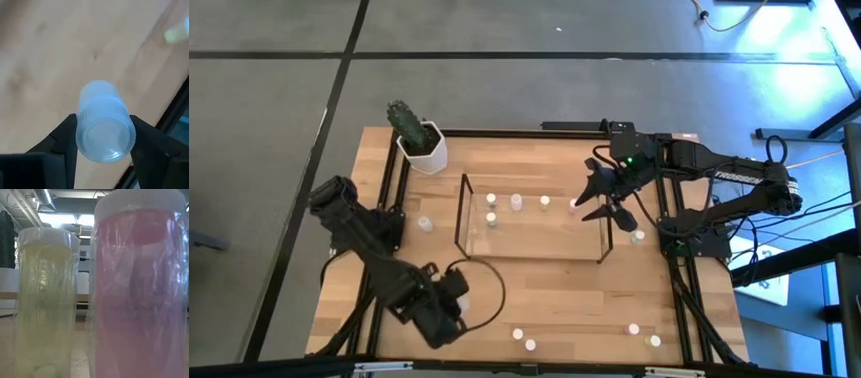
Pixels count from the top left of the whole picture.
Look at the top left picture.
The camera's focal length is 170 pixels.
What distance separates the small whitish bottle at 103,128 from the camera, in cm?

8.4 cm

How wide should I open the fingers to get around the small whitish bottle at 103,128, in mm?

29 mm

